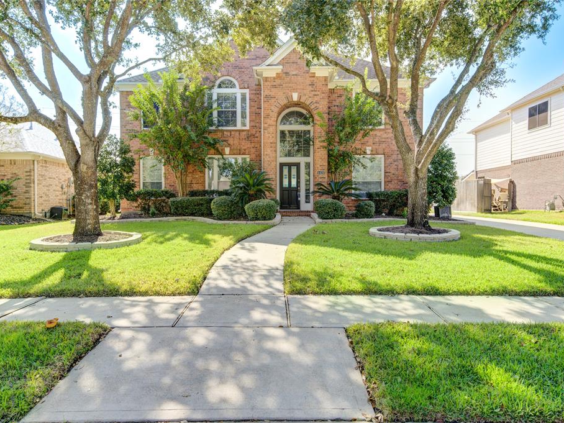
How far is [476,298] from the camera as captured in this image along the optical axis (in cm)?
369

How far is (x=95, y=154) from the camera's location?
7.21 meters

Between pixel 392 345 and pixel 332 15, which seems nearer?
pixel 392 345

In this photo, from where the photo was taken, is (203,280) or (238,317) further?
(203,280)

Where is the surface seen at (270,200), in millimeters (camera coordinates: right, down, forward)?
(-410, -388, 10617)

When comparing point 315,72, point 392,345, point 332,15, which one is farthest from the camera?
point 315,72

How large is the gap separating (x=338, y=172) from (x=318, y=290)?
10.0 meters

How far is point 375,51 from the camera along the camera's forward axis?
24.9 feet

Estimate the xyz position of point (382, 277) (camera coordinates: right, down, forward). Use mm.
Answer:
(1389, 918, 4284)

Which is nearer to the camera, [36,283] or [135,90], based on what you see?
[36,283]

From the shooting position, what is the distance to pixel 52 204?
15.4 metres

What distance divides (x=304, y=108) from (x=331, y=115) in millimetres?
1259

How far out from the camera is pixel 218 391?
1.98 metres

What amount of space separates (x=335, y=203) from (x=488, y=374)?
8912 mm

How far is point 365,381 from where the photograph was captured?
212cm

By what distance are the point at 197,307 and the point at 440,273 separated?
3.43 m

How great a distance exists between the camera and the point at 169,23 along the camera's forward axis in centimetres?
832

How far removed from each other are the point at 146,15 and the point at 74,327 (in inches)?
298

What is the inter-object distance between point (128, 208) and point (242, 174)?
20.7 feet

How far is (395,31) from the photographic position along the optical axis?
7.48 metres

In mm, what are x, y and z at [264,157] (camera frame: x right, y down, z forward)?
(-747, -2238, 12686)

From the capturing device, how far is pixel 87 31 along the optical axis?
21.7ft

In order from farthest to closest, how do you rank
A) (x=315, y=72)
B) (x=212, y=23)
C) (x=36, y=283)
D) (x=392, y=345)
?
(x=315, y=72)
(x=212, y=23)
(x=36, y=283)
(x=392, y=345)
